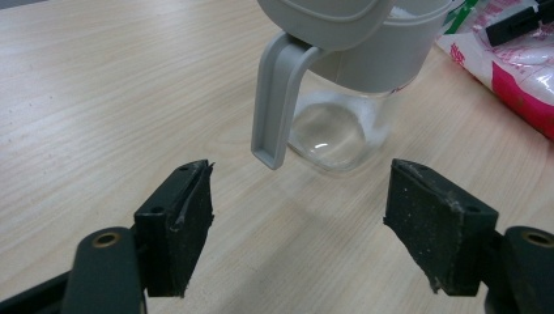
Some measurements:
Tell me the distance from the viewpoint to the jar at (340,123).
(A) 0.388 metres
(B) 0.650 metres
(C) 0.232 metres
C
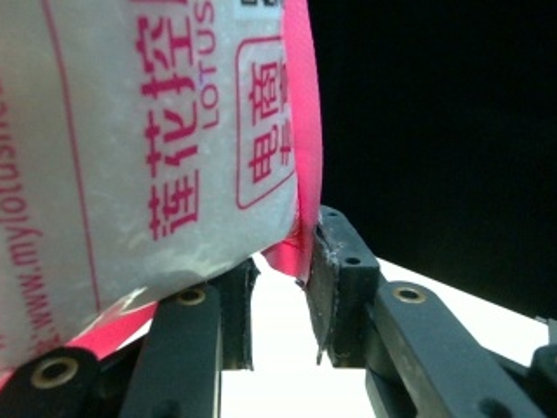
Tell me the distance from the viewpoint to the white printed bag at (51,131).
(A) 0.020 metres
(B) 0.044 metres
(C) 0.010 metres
B
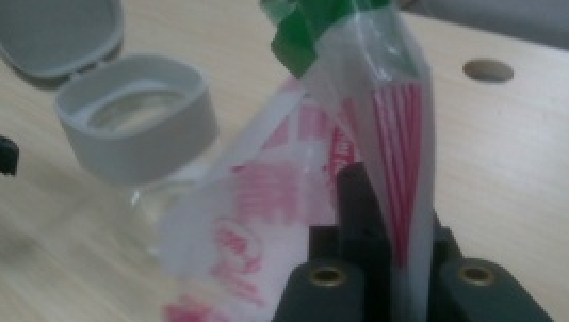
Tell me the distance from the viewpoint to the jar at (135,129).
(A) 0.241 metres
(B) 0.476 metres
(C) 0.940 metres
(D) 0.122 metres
A
